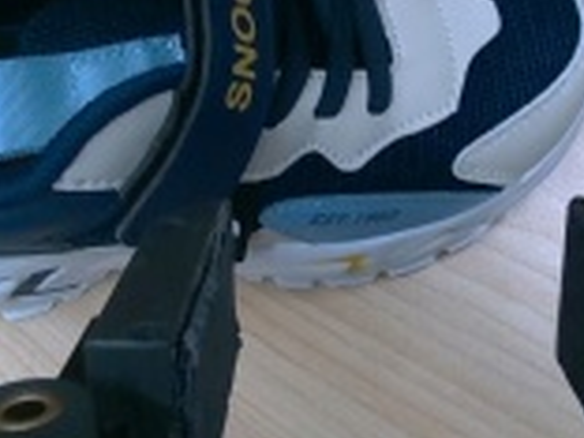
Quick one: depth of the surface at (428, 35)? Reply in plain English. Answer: Roughly 7.9 inches.
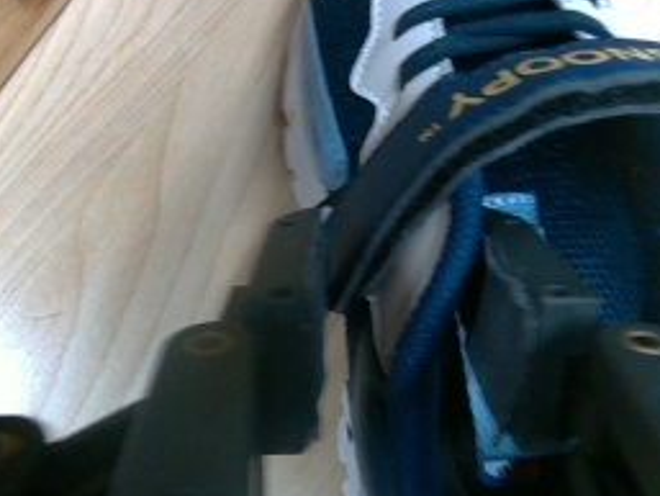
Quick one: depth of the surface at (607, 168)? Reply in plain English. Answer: Roughly 4.4 inches.
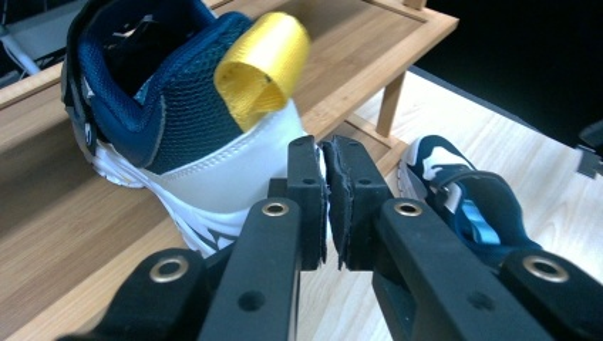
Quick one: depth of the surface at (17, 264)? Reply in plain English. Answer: Roughly 6.5 inches.
